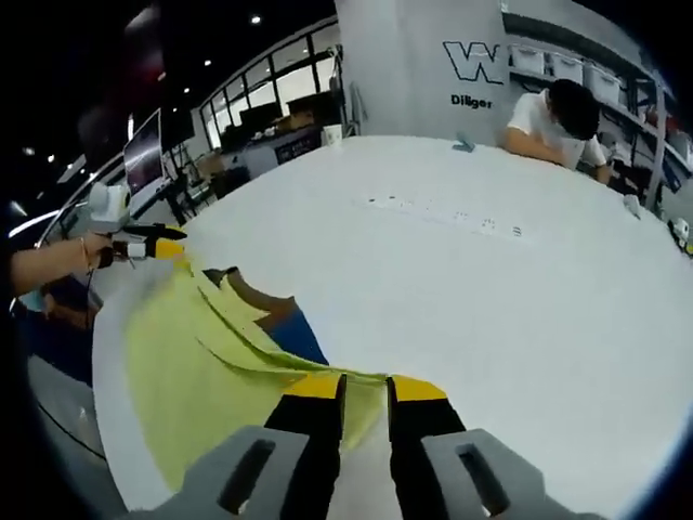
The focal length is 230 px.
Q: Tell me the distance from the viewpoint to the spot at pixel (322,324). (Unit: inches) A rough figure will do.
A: 8 inches
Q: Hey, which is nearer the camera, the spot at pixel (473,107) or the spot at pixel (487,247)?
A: The spot at pixel (487,247)
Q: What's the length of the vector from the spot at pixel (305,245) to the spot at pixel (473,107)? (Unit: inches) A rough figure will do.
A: 96 inches
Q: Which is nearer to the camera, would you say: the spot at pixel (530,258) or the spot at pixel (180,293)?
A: The spot at pixel (530,258)
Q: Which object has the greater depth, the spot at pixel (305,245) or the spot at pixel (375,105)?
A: The spot at pixel (375,105)
